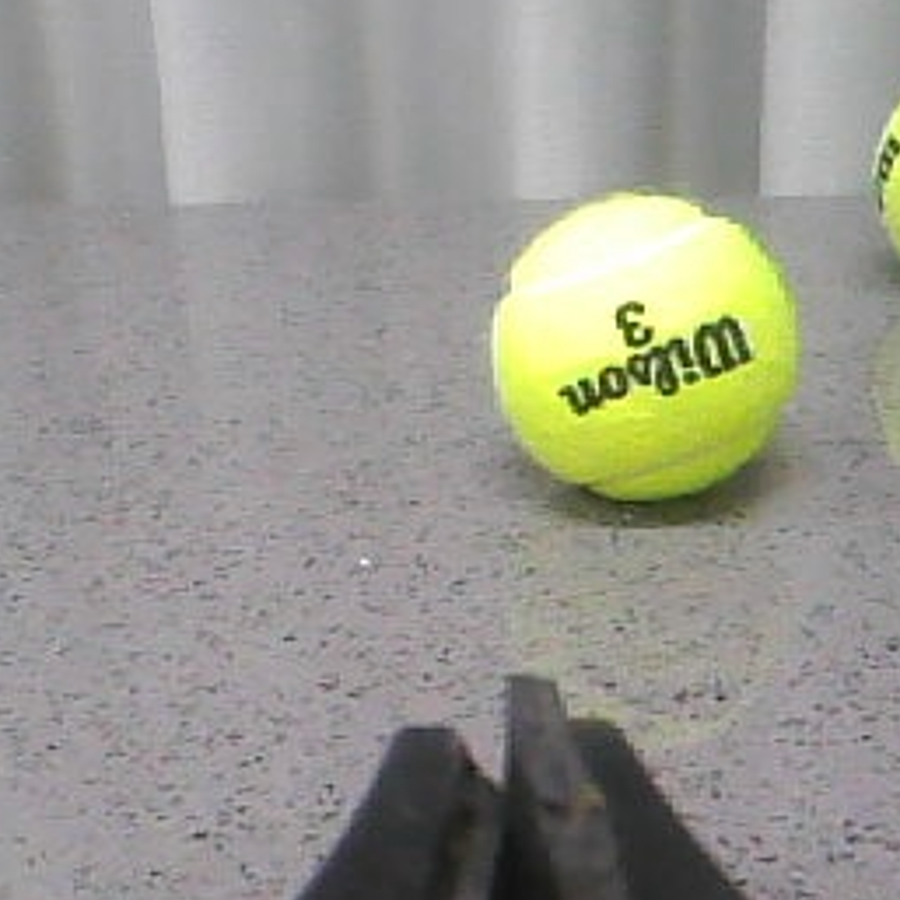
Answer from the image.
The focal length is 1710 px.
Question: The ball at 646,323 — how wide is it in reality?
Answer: About 7 cm, judging by the image.

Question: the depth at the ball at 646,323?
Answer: 37 cm, roughly.

